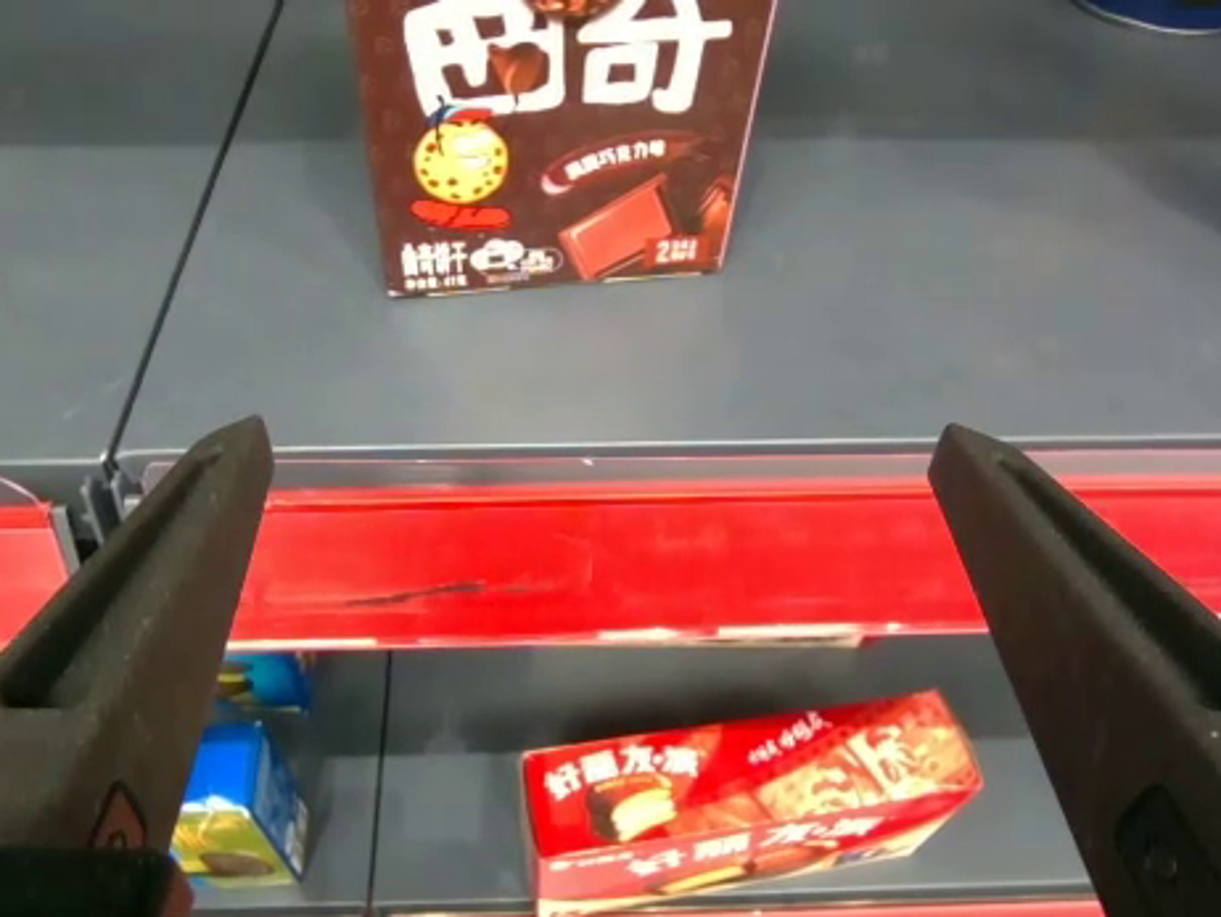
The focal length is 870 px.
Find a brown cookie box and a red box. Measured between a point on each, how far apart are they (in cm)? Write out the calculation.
Brown cookie box: pixel (561, 133), depth ~ 20.6 cm
Red box: pixel (749, 794), depth ~ 46.2 cm
Gap across the image ~ 27.4 cm
Depth gap = 46.2 - 20.6 = 25.6 cm
Total distance = sqrt(gap across the image**2 + depth gap**2) = sqrt(27.4**2 + 25.6**2) = 37.5 cm
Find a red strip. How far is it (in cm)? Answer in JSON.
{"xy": [551, 553], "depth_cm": 21.2}
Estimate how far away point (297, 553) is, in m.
0.208
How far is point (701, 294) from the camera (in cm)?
24.2
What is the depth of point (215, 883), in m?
0.520
